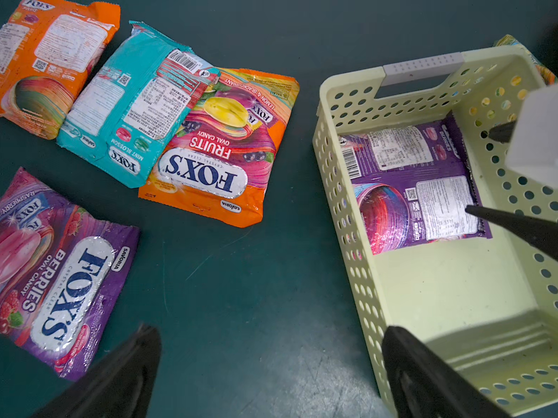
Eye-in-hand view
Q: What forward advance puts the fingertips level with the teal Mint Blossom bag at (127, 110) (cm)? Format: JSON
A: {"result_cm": 20.9}
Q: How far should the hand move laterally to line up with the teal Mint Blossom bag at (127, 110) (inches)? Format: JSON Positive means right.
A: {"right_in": -6.1}
